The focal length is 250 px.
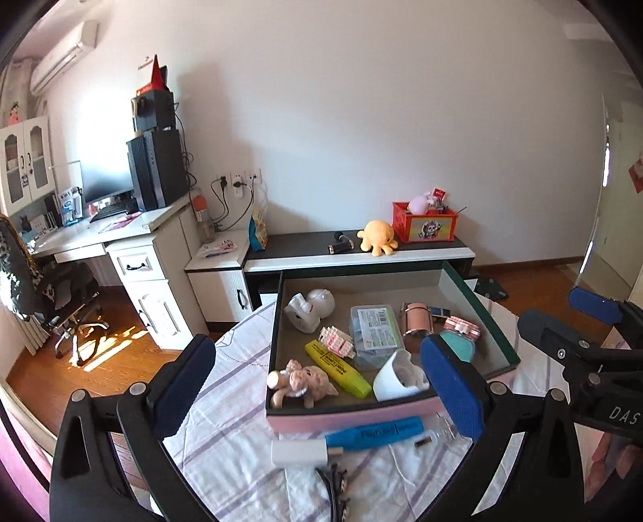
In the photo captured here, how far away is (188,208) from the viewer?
1117 mm

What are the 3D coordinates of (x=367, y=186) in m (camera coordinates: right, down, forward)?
(0.286, -0.431, 1.300)

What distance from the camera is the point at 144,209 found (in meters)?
0.944

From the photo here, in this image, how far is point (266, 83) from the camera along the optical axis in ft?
3.280

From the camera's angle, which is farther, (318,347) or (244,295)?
(244,295)

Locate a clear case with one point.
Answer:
[373,331]

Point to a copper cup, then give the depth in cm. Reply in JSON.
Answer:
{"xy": [415, 318], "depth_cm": 28.9}

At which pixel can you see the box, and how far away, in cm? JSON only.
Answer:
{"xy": [461, 286], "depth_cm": 32.9}

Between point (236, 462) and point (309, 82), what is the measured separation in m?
1.399

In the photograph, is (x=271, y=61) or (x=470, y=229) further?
(x=470, y=229)

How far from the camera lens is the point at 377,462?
17.7 cm

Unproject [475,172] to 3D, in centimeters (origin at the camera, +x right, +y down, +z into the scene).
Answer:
(100.9, -58.3, 125.0)

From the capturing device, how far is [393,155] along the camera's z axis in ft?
3.992

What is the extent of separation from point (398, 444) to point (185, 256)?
1.161 metres

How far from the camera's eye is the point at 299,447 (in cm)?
17.2

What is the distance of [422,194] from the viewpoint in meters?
1.323

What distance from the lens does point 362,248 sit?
3.860 feet

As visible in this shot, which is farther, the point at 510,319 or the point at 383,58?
the point at 383,58

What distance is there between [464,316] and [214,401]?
1.185ft

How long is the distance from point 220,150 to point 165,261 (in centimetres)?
65.7
